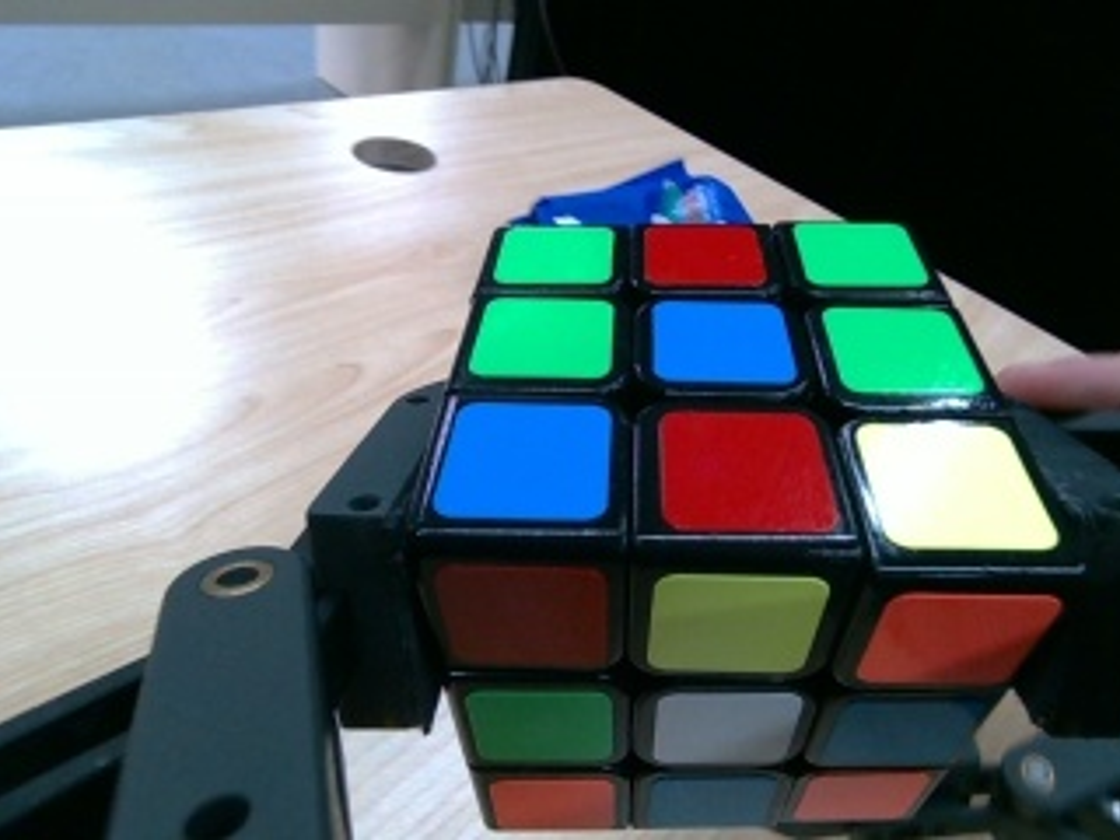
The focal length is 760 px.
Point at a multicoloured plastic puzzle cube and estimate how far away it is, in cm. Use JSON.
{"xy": [743, 561], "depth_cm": 6.9}
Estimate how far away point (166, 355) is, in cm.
28.6
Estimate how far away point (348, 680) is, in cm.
7.6
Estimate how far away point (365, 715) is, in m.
0.08
